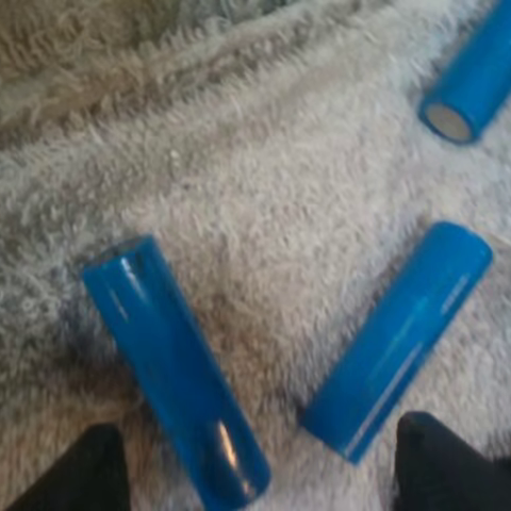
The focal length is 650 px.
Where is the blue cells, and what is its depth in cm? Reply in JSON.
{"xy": [172, 368], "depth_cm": 13.9}
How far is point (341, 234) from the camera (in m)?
0.169
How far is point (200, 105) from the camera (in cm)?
15.3
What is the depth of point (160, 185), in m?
0.151
